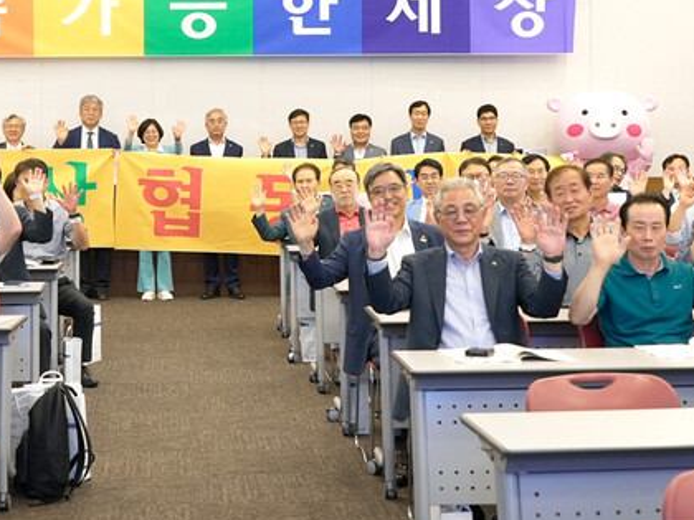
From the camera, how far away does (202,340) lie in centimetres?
808

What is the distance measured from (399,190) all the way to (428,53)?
5.87 m

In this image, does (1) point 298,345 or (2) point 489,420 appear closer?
(2) point 489,420

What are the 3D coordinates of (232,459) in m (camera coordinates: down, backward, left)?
(0.91, -5.13, 0.52)

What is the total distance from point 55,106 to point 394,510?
7285 mm

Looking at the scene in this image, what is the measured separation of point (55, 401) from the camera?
4.55 m

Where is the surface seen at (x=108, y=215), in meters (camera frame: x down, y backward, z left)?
(-0.38, -9.49, 2.03)

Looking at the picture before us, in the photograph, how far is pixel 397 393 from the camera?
449cm

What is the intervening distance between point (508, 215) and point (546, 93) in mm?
4916

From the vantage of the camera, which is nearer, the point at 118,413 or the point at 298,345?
the point at 118,413

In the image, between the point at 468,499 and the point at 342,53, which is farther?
the point at 342,53

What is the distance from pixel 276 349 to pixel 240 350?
0.26 meters

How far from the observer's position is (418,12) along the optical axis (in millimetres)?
10820

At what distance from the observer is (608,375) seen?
3275 millimetres

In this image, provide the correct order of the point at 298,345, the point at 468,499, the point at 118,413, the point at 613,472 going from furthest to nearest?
the point at 298,345, the point at 118,413, the point at 468,499, the point at 613,472

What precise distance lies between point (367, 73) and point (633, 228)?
6987mm

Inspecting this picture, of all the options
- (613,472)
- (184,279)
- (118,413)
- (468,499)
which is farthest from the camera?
(184,279)

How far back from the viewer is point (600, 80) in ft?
37.3

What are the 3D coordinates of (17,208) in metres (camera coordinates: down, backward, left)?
(-0.28, -5.99, 1.79)

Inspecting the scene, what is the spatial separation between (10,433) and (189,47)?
6.54 meters

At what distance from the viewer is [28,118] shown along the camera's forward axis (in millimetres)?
10618

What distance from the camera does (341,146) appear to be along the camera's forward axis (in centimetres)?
1027

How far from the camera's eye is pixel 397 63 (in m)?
11.1
